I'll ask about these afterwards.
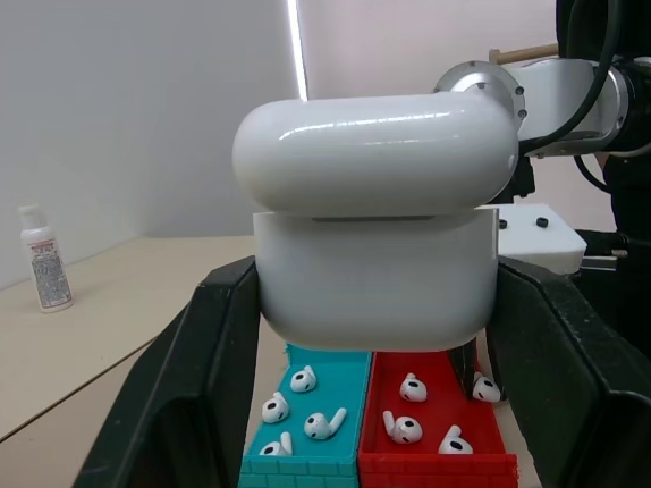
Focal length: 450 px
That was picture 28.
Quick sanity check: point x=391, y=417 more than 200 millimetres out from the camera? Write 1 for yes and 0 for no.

1

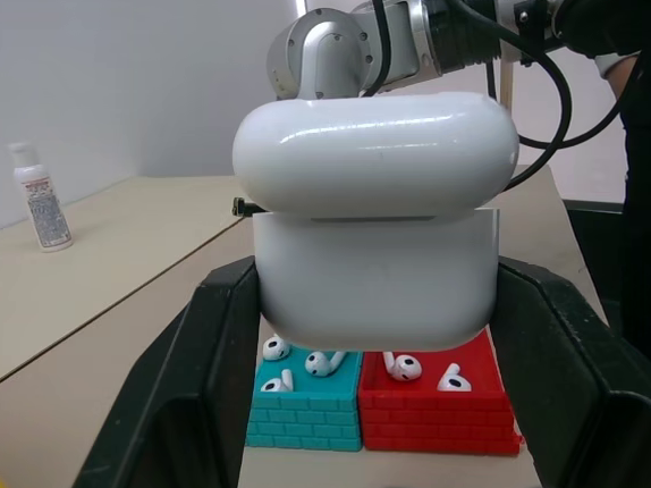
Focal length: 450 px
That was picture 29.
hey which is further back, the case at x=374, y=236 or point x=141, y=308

point x=141, y=308

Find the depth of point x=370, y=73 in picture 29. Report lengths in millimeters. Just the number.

293

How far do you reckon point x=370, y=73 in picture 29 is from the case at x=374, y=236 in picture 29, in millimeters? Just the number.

234

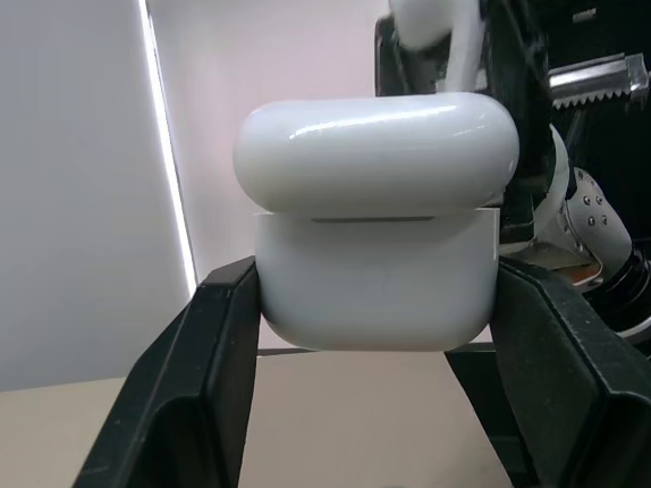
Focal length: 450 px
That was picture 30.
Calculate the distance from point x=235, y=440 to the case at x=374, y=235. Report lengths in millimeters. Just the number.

44

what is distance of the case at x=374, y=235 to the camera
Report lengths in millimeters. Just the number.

87

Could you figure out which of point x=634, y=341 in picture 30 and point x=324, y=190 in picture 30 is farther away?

point x=634, y=341 in picture 30

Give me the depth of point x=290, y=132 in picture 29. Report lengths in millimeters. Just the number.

75

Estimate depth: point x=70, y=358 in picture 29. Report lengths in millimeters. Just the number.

318

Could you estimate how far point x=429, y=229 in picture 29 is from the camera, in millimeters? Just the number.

85

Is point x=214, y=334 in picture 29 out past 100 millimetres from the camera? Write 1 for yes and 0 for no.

0

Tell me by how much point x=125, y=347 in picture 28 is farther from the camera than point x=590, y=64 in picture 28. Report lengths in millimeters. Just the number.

159

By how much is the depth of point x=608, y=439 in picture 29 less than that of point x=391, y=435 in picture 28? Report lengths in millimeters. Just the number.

203

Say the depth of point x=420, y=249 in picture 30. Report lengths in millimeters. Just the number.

86

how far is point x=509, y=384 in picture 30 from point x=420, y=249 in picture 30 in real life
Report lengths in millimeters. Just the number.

31

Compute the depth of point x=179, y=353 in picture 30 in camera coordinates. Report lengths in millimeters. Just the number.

64

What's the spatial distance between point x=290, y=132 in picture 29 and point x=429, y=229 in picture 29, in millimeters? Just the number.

32

